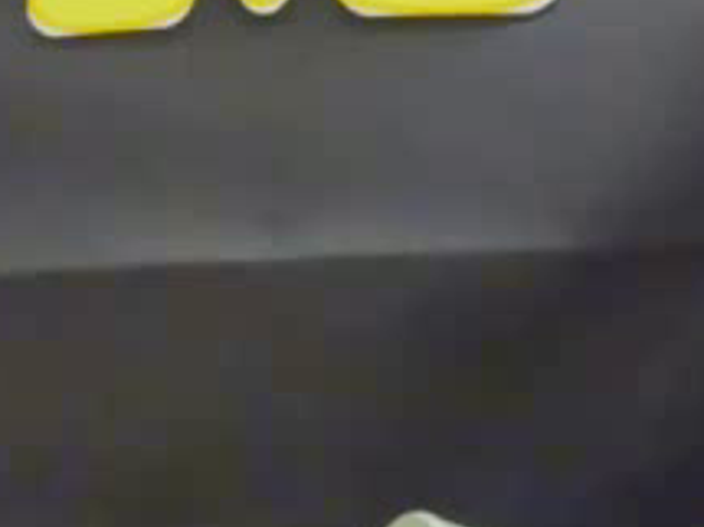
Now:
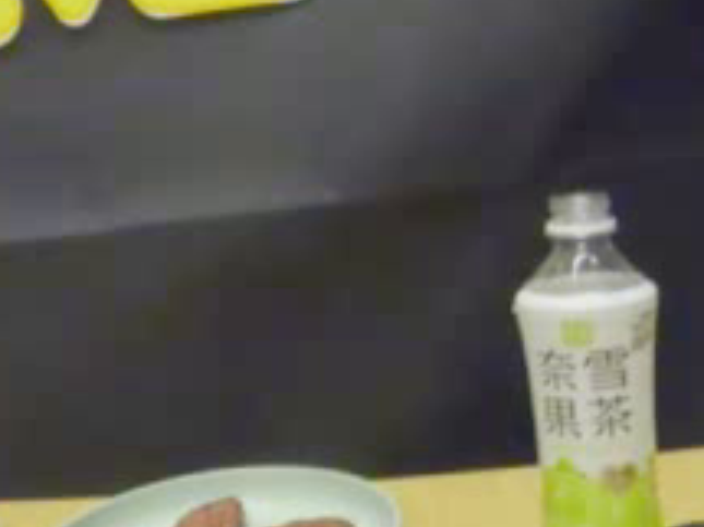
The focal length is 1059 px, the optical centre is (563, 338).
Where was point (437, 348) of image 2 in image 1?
[652, 412]
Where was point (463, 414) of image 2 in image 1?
[669, 480]
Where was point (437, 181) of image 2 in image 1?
[668, 233]
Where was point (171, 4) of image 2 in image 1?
[380, 2]
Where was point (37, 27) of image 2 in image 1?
[213, 10]
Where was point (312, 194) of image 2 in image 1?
[536, 236]
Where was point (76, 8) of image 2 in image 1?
out of view
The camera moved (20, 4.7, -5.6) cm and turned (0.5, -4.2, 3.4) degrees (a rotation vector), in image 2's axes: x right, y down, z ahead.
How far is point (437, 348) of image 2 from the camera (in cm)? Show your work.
Same point in image 1: (652, 412)
Lens distortion: too large to triangulate
Depth: about 74.2 cm
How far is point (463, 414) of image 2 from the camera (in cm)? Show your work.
Same point in image 1: (669, 480)
Lens distortion: too large to triangulate
Depth: about 75.3 cm
